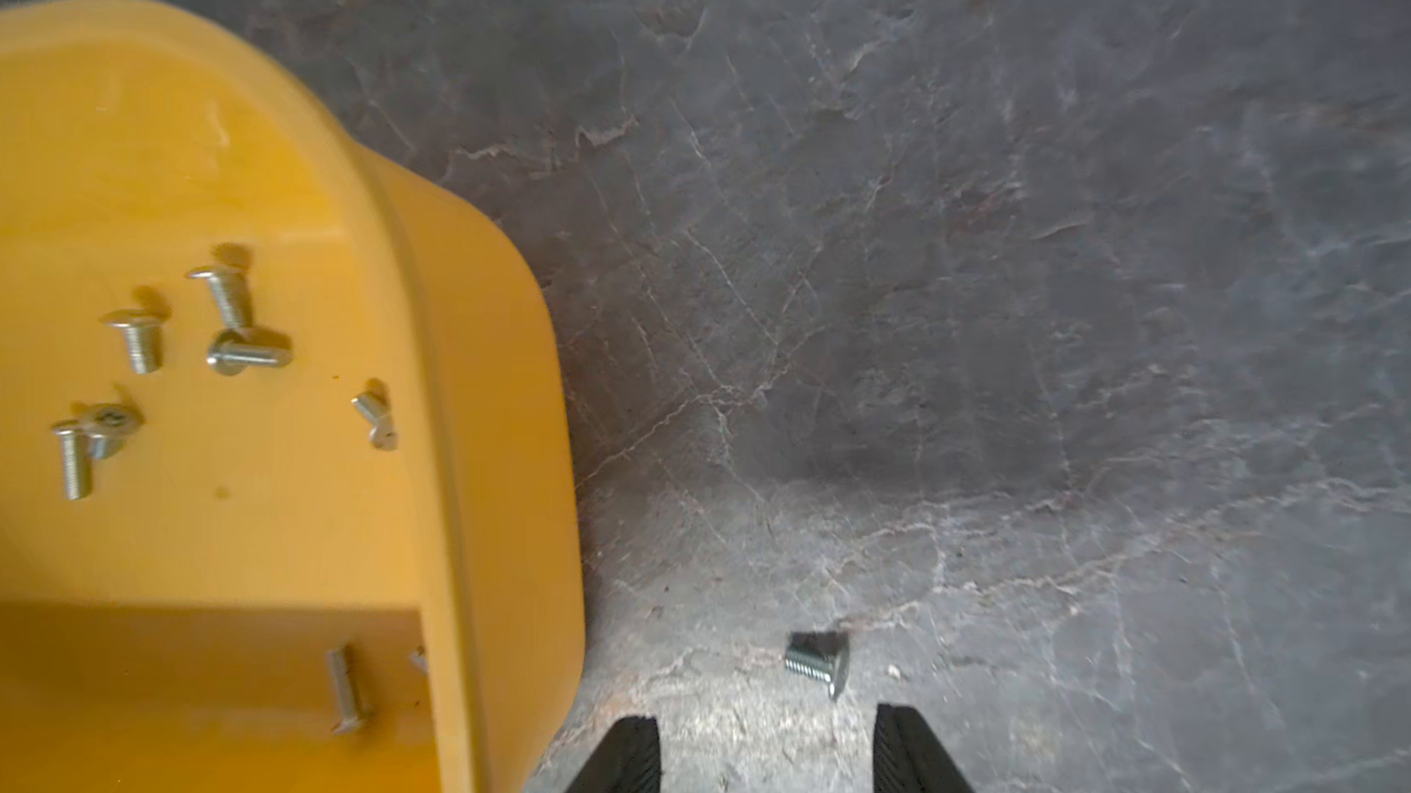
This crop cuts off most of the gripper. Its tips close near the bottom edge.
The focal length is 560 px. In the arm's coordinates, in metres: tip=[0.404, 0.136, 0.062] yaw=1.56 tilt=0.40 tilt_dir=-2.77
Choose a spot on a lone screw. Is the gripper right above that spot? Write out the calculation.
Lone screw: at (816, 655)
Going straight down, the gripper lands at: (800, 630)
Offset right in the image: about 0.004 m
Offset up in the image: about -0.006 m
Image right, in the arm's axes = (cos(yaw), sin(yaw)) = (cos(1.56), sin(1.56)) = (0.011, 1.000)
Image up, in the arm's axes = (-sin(yaw), cos(yaw)) = (-1.000, 0.011)
Move = offset right * image right + offset up * image up = 0.004 * (0.011, 1.000) + (-0.006) * (-1.000, 0.011) = (0.006, 0.004) m
Target = tip + move = (0.404, 0.136) + (0.006, 0.004) = (0.410, 0.140) m
Distance to move = sqrt(0.006^2 + 0.004^2) = 0.007 m
Lined up (within 0.02 m)? 0.007 < 0.02, so yes
